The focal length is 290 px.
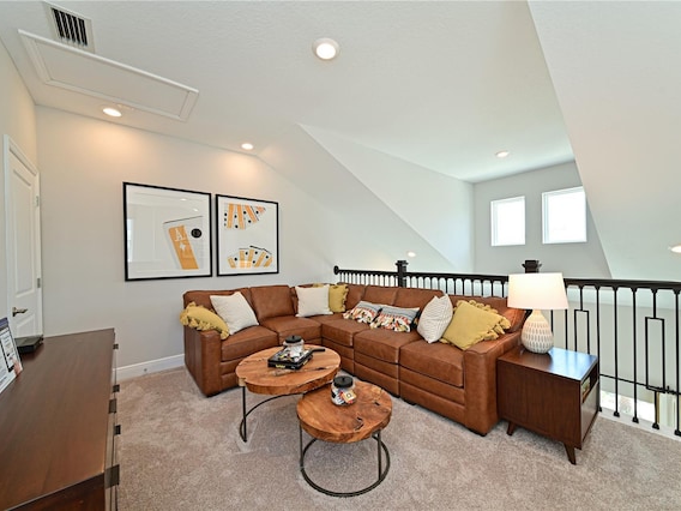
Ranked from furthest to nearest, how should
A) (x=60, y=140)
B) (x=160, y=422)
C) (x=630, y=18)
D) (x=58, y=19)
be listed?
(x=60, y=140) → (x=160, y=422) → (x=58, y=19) → (x=630, y=18)

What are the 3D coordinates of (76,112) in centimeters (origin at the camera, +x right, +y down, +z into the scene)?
(-253, -138, 294)

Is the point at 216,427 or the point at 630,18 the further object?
the point at 216,427

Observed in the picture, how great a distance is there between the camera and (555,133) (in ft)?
10.5

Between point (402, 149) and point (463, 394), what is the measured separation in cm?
288

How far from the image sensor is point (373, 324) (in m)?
3.16

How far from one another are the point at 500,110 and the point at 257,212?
122 inches

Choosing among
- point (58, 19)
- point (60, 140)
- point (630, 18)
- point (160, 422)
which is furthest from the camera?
point (60, 140)

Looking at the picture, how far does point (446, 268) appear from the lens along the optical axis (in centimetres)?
522

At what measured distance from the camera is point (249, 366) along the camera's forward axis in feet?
7.15

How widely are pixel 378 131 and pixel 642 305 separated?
412 centimetres

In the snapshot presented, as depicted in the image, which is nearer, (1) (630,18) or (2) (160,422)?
(1) (630,18)

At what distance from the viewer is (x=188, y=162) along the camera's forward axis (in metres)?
3.62

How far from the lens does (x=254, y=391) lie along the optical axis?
1860 mm

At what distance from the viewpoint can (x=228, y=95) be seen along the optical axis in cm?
261

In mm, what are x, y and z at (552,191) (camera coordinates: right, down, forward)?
(3301, -992, 4410)

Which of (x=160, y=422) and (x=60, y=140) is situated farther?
(x=60, y=140)

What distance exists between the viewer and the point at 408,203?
13.8 ft

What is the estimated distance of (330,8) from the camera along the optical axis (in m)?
1.68

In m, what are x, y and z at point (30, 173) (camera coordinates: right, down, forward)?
(-2.54, -0.68, 2.54)

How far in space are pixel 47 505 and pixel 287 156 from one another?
3631mm

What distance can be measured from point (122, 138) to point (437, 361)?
3809 mm

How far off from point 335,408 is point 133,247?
282cm
